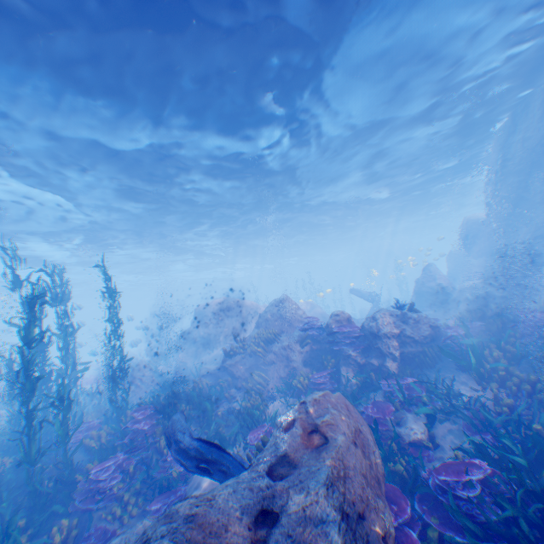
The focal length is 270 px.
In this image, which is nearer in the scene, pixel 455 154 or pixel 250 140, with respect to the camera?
pixel 250 140

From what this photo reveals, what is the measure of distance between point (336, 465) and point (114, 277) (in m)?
46.2

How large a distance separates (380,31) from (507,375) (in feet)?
38.3

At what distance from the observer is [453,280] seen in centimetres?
2707

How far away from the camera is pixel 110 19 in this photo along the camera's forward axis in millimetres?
7516

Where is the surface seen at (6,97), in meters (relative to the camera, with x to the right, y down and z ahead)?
(-9.02, -5.92, 9.26)

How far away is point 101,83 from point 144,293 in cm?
6729

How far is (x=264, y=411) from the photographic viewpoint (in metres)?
10.2

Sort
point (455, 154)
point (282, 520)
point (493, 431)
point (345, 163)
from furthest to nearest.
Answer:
point (455, 154)
point (345, 163)
point (493, 431)
point (282, 520)

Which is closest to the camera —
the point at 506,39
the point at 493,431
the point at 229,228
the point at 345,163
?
the point at 493,431

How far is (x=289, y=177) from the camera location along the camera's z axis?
63.0 feet

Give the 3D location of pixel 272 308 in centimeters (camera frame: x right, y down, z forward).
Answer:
(2, 192, 1452)

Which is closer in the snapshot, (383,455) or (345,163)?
(383,455)

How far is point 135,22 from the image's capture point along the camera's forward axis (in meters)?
7.71

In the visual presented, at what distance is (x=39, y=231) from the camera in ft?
67.3

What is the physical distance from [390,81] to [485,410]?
12678 millimetres

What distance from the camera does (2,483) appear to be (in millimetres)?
8305

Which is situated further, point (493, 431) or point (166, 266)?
point (166, 266)

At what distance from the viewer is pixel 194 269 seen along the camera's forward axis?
48810 mm

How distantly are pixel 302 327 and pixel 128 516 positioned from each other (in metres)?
8.20

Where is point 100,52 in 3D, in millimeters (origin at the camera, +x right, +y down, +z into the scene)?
(-5260, -6723, 8348)

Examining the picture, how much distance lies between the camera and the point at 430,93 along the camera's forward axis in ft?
42.7

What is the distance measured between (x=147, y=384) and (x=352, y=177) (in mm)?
21099
